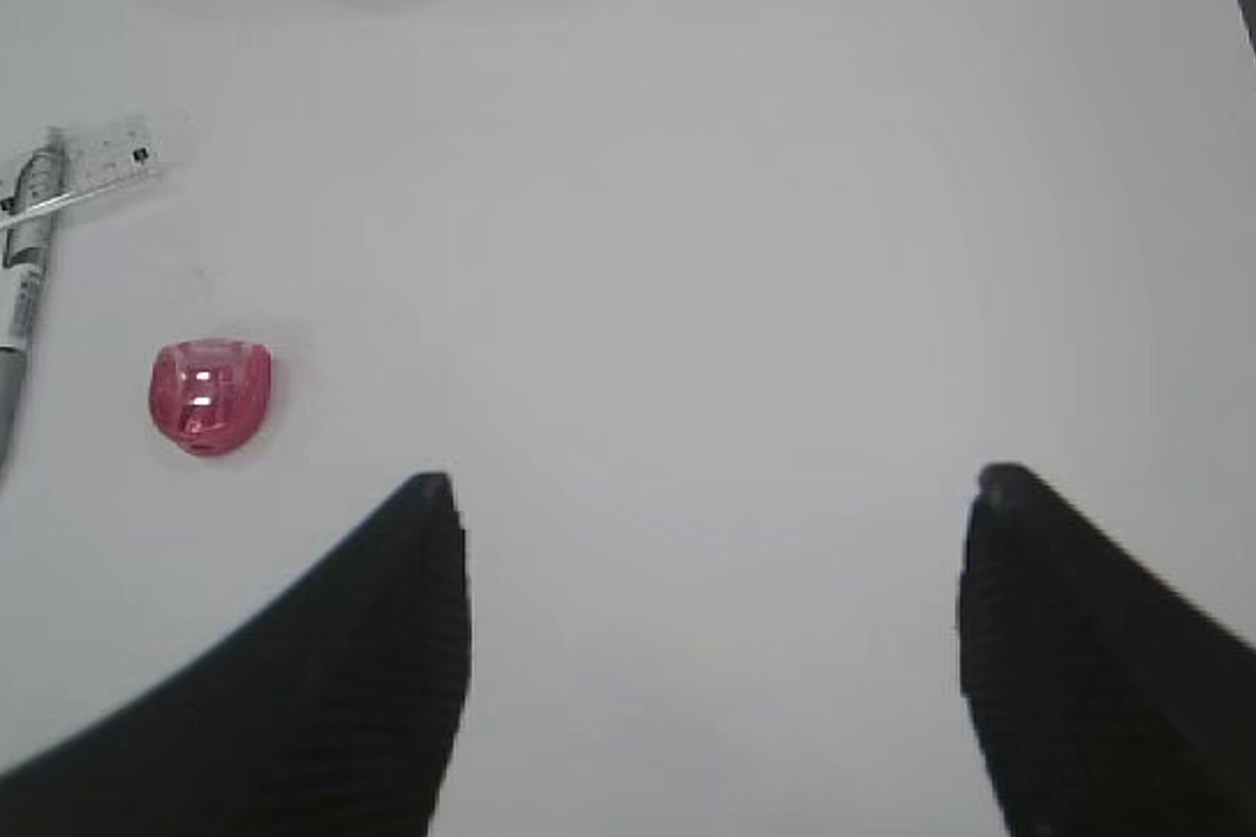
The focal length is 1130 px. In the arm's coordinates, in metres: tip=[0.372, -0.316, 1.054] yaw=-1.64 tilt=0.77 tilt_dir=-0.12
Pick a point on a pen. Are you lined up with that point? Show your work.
Pen: at (40, 181)
Spot straight below the gripper: (656, 618)
Gap right in the image ≈ -0.235 m
Gap up in the image ≈ 0.165 m
Image right, in the arm's axes = (cos(yaw), sin(yaw)) = (cos(-1.64), sin(-1.64)) = (-0.069, -0.998)
Image up, in the arm's axes = (-sin(yaw), cos(yaw)) = (0.998, -0.069)
Move = gap right × image right + gap up × image up = -0.235 × (-0.069, -0.998) + 0.165 × (0.998, -0.069) = (0.181, 0.223) m
Target = tip + move = (0.372, -0.316) + (0.181, 0.223) = (0.553, -0.093) m
Distance to move = √(0.181² + 0.223²) = 0.287 m
Lined up (within 0.02 m)? 0.287 ≥ 0.02, so no
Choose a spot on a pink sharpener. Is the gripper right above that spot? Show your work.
Pink sharpener: at (211, 382)
Spot straight below the gripper: (656, 618)
Gap right in the image ≈ -0.155 m
Gap up in the image ≈ 0.081 m
Image right, in the arm's axes = (cos(yaw), sin(yaw)) = (cos(-1.64), sin(-1.64)) = (-0.069, -0.998)
Image up, in the arm's axes = (-sin(yaw), cos(yaw)) = (0.998, -0.069)
Move = gap right × image right + gap up × image up = -0.155 × (-0.069, -0.998) + 0.081 × (0.998, -0.069) = (0.092, 0.149) m
Target = tip + move = (0.372, -0.316) + (0.092, 0.149) = (0.464, -0.167) m
Distance to move = √(0.092² + 0.149²) = 0.175 m
Lined up (within 0.02 m)? 0.175 ≥ 0.02, so no
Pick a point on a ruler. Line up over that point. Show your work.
Ruler: at (112, 156)
Spot straight below the gripper: (656, 618)
Gap right in the image ≈ -0.213 m
Gap up in the image ≈ 0.179 m
Image right, in the arm's axes = (cos(yaw), sin(yaw)) = (cos(-1.64), sin(-1.64)) = (-0.069, -0.998)
Image up, in the arm's axes = (-sin(yaw), cos(yaw)) = (0.998, -0.069)
Move = gap right × image right + gap up × image up = -0.213 × (-0.069, -0.998) + 0.179 × (0.998, -0.069) = (0.193, 0.200) m
Target = tip + move = (0.372, -0.316) + (0.193, 0.200) = (0.565, -0.116) m
Distance to move = √(0.193² + 0.200²) = 0.278 m
Lined up already (within 0.02 m)? 0.278 ≥ 0.02, so no
